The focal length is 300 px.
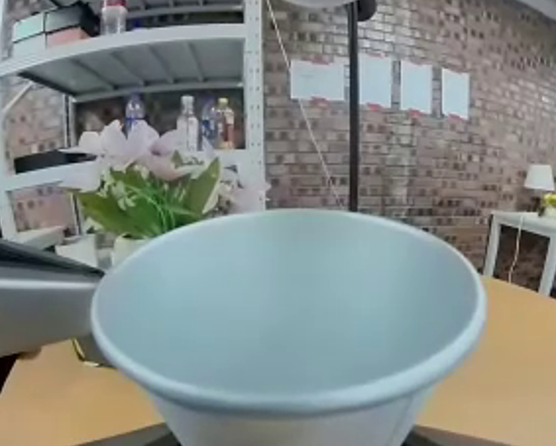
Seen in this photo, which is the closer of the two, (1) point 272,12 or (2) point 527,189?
(1) point 272,12

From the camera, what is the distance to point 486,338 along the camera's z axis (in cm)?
31.6

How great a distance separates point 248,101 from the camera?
934 mm

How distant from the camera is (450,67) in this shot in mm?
1583

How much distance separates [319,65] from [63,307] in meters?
1.696

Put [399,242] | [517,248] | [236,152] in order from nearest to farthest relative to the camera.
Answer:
[399,242] < [236,152] < [517,248]

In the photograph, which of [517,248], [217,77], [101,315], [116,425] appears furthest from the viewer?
[517,248]

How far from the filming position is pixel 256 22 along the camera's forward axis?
890 millimetres

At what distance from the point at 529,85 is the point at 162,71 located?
7.577 ft

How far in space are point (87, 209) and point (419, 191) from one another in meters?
1.758

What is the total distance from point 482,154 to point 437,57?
0.665 metres

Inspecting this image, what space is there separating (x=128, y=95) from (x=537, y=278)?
3.101m

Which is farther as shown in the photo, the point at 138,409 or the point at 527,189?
the point at 527,189

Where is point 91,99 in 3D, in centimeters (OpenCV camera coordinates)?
(-94.3, -65.8, 137.1)

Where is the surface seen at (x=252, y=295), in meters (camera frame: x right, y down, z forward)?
(-0.008, 0.021, 0.086)

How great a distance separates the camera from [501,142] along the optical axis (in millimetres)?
1688

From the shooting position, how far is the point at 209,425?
0.040m

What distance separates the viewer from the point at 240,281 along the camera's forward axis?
0.085 meters

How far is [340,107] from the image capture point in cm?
157.0

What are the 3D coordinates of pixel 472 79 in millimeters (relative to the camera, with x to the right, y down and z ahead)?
(1190, -951, 1606)

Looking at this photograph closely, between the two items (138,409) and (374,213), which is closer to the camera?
(138,409)

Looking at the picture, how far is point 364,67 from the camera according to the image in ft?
5.059

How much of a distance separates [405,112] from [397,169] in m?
0.332
